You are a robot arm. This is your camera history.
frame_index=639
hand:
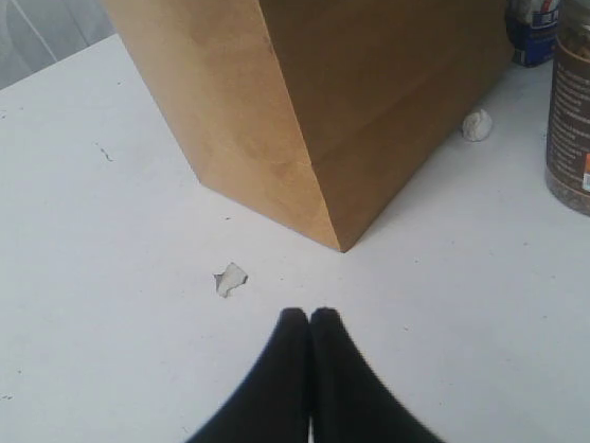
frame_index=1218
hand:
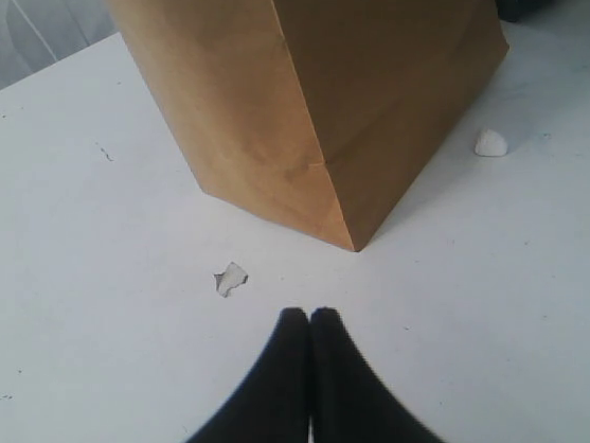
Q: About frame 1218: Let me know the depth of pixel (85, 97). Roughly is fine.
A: about 57 cm
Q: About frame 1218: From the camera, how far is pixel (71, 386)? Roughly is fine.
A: about 30 cm
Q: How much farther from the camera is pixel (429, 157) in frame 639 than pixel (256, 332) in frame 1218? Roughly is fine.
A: 7 cm
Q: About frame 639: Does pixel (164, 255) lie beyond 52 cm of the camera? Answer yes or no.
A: no
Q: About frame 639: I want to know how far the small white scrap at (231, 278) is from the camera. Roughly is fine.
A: about 33 cm
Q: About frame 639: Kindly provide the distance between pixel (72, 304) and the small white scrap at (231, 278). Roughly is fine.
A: about 11 cm
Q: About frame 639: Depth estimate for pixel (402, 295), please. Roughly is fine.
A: about 28 cm
